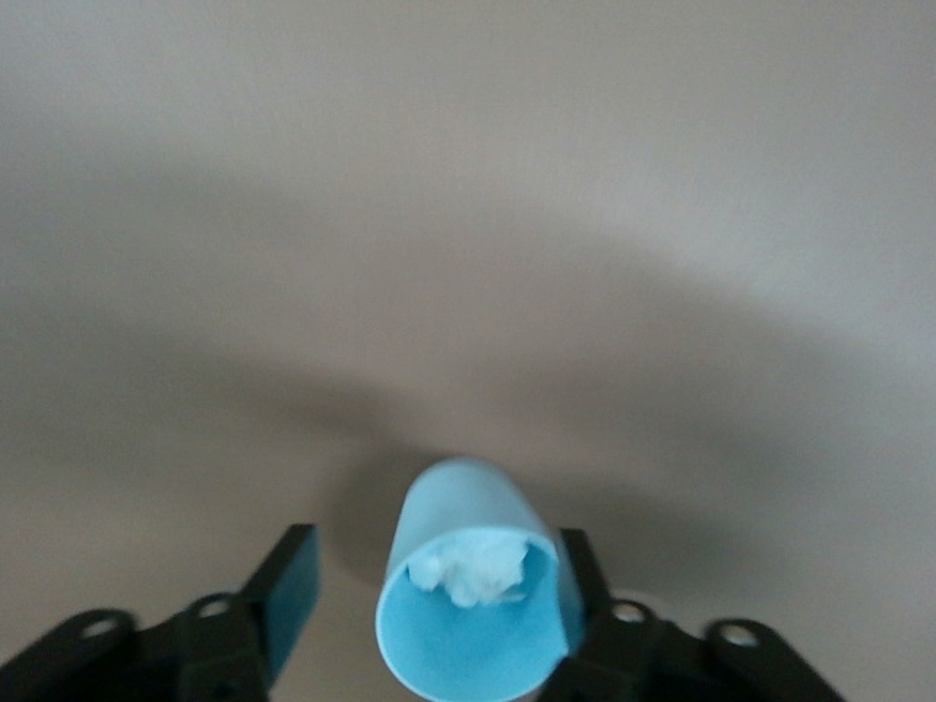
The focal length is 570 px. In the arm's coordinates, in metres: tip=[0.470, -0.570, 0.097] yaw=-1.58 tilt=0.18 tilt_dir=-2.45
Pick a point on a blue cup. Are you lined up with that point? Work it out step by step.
Blue cup: at (461, 505)
Going straight down, the gripper lands at: (424, 441)
Gap right in the picture ≈ 0.012 m
Gap up in the picture ≈ -0.008 m
Picture right, in the arm's axes = (cos(yaw), sin(yaw)) = (cos(-1.58), sin(-1.58)) = (-0.009, -1.000)
Picture up, in the arm's axes = (-sin(yaw), cos(yaw)) = (1.000, -0.009)
Move = gap right × picture right + gap up × picture up = 0.012 × (-0.009, -1.000) + (-0.008) × (1.000, -0.009) = (-0.008, -0.012) m
Goal = tip + move = (0.470, -0.570) + (-0.008, -0.012) = (0.462, -0.582) m
Length of the move = √((-0.008)² + (-0.012)²) = 0.014 m
Lined up (within 0.02 m)? 0.014 < 0.02, so yes
